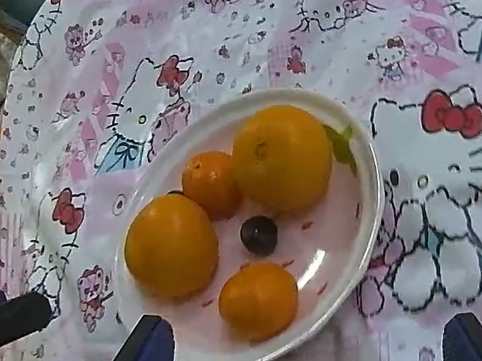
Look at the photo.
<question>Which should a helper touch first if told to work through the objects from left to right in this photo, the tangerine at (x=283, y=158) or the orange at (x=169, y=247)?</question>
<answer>The orange</answer>
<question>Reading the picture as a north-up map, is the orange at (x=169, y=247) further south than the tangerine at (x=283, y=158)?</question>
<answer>Yes</answer>
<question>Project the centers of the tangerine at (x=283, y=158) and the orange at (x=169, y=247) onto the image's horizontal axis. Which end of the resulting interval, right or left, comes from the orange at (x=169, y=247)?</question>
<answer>Left</answer>
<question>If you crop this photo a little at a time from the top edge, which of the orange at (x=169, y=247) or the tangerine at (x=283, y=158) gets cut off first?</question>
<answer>The tangerine</answer>
